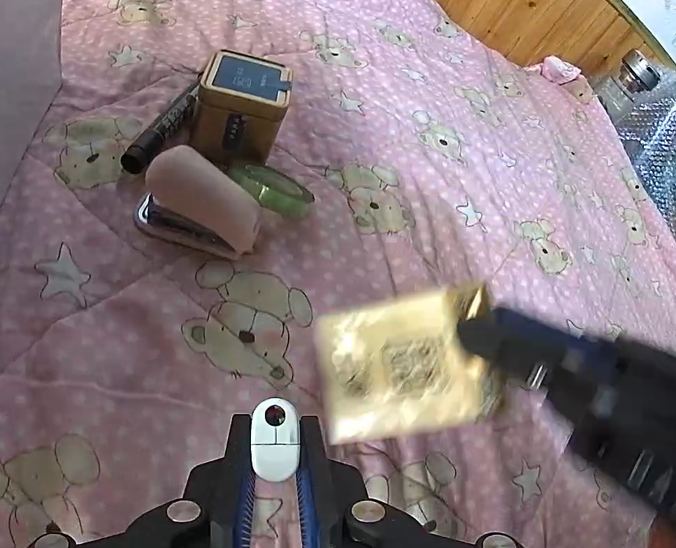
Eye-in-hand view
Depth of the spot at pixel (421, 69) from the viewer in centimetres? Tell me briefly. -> Looks like 42.2 cm.
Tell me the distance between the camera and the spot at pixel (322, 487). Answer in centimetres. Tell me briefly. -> Depth: 8.5 cm.
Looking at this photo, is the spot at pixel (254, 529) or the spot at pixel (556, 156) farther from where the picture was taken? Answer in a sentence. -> It's the spot at pixel (556, 156).
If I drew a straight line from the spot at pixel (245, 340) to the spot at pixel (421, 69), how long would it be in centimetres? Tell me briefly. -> Straight line: 37.0 cm.
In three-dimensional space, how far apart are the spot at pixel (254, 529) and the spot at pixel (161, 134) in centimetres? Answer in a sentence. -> That's roughly 19.9 cm.
